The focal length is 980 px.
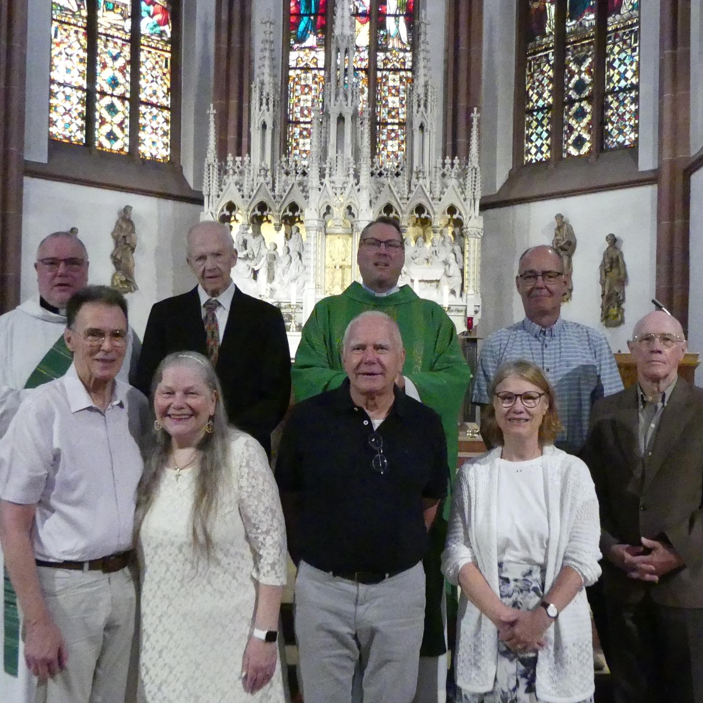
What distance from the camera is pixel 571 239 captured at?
12.5 m

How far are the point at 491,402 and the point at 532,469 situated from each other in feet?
0.71

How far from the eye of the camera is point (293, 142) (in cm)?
1395

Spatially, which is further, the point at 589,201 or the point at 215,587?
the point at 589,201

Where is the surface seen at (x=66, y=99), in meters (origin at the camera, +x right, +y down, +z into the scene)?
(-3.73, -3.30, 13.02)

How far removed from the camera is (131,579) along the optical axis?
2433 millimetres

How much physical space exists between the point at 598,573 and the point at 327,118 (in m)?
9.73

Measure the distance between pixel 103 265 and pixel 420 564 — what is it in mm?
11243

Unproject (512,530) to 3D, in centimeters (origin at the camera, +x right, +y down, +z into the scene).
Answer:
(41, 46, 248)

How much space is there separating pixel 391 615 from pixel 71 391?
97 centimetres

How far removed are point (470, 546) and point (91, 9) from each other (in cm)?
1235

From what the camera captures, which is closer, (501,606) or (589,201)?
(501,606)

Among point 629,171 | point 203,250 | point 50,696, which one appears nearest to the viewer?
point 50,696

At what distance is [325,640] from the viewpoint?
96.6 inches

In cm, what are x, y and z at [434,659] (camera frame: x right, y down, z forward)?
(26, 95, 299)

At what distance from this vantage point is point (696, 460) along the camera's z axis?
8.98 feet

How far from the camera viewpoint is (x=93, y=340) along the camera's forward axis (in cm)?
238

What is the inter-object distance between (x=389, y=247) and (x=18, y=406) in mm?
1174

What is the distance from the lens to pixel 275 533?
2412 mm

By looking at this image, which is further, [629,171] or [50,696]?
[629,171]

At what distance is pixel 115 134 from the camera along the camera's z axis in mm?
13469

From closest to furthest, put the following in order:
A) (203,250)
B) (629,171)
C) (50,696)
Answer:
(50,696)
(203,250)
(629,171)

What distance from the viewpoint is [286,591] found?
160 inches
